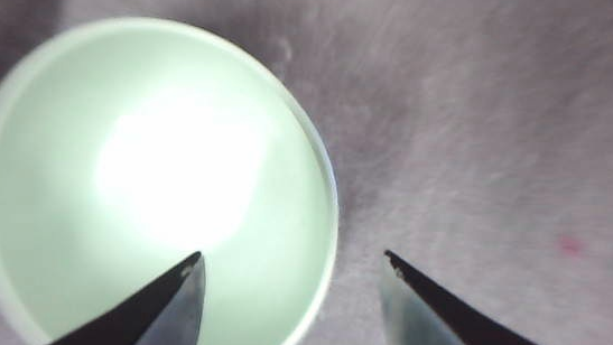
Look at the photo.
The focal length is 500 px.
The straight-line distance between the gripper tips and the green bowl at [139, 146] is 126mm.
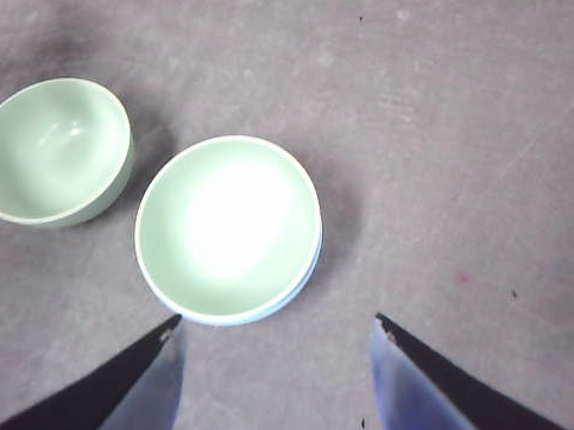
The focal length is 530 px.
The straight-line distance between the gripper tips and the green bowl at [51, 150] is 422mm.
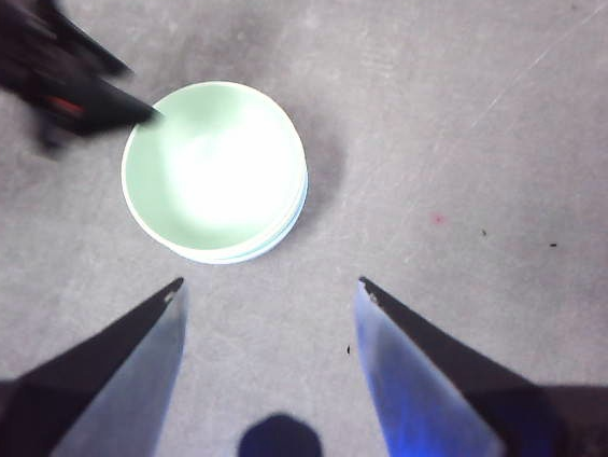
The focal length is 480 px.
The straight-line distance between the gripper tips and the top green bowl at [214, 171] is 299mm.
